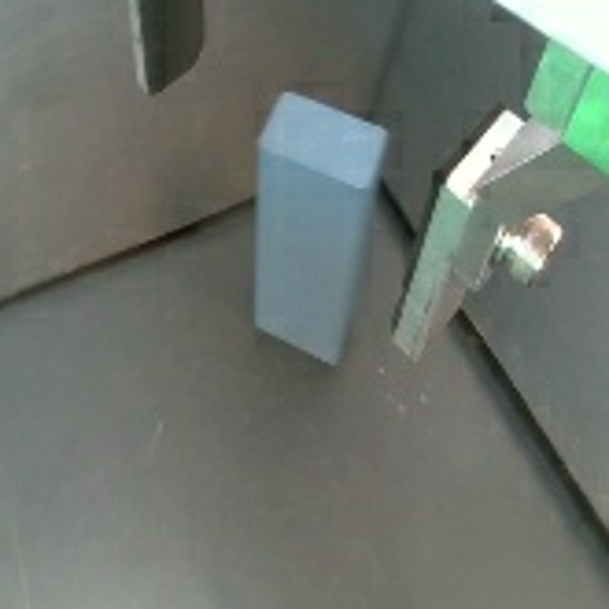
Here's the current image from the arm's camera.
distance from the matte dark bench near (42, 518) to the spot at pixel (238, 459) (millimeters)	96
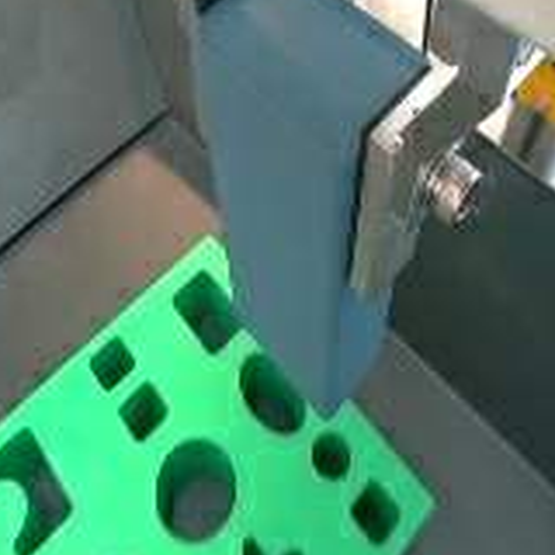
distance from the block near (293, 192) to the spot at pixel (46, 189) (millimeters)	441
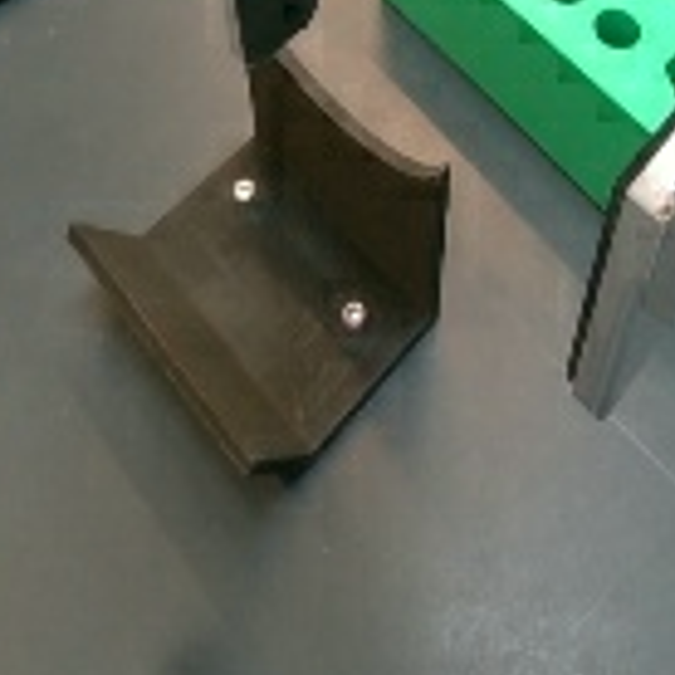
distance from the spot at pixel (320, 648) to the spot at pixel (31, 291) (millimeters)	186
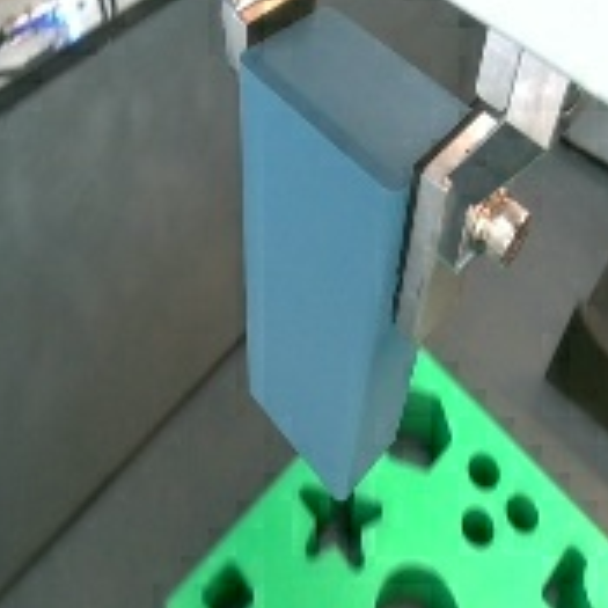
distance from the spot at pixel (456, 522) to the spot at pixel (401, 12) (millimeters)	406
